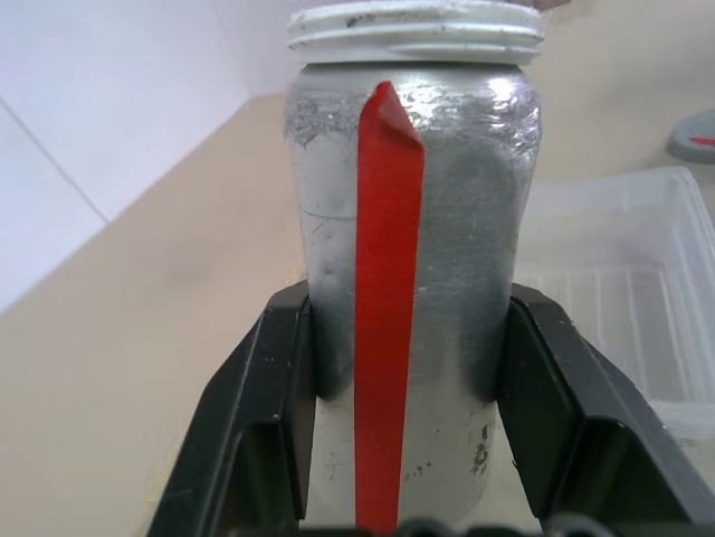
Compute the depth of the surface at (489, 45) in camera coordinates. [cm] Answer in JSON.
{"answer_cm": 6.1}
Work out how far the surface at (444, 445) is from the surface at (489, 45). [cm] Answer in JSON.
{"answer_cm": 6.9}
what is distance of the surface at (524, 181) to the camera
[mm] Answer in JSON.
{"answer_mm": 69}
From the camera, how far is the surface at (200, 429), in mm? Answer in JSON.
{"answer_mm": 61}
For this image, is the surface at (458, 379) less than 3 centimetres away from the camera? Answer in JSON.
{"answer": false}
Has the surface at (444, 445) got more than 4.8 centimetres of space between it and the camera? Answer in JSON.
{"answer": true}
